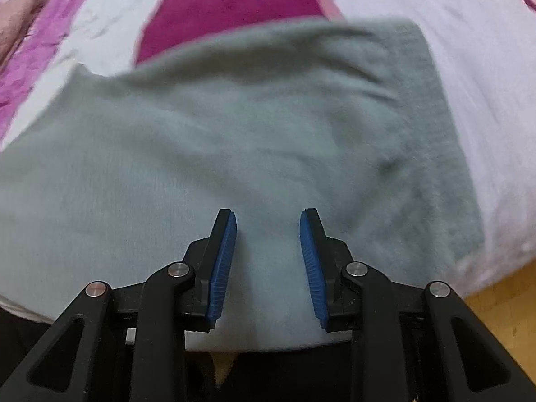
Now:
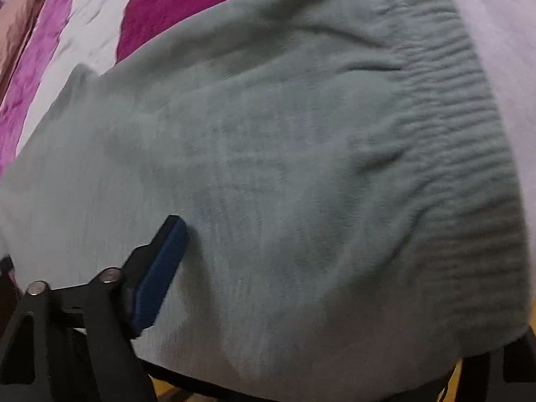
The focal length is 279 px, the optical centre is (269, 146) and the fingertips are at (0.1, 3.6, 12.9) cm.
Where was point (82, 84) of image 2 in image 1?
[94, 85]
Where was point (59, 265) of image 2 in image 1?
[51, 255]
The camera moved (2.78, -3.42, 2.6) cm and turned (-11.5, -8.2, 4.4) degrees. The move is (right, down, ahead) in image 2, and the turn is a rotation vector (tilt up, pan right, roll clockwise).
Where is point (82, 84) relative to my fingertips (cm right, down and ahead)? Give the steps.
In image 1: (94, 85)
Lens distortion: too large to triangulate
Depth by eye ≈ 20.2 cm
Right of the camera ≈ -16.6 cm
Down from the camera ≈ -5.5 cm
From the fingertips = (right, down, depth) - fingertips = (-16.6, -5.5, 20.2) - (0.1, 3.6, 12.9) = (-16.7, -9.1, 7.3) cm
Between the fingers? no
